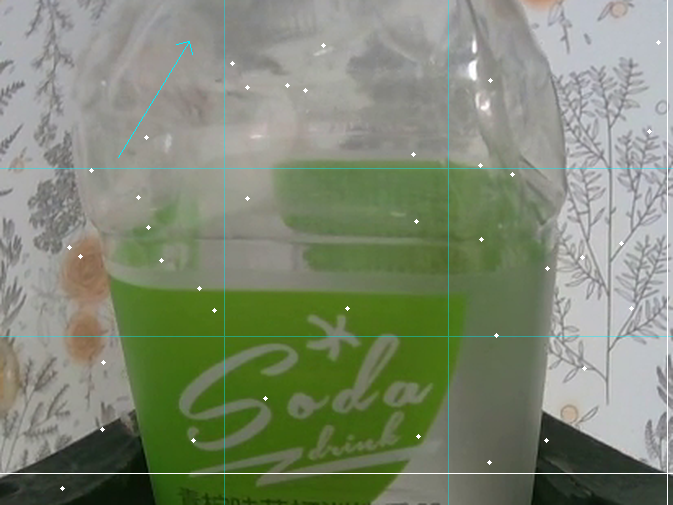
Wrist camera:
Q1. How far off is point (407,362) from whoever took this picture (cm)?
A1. 6.7 cm.

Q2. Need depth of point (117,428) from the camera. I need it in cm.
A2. 9.6 cm.

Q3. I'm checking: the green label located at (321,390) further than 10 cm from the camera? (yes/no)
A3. No.

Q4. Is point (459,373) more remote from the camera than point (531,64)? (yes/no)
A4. No.

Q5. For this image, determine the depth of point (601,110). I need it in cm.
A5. 32.2 cm.

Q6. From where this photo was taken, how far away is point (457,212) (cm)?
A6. 6.5 cm.

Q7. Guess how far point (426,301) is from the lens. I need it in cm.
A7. 6.4 cm.

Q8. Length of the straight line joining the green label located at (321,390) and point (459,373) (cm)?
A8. 1.5 cm.

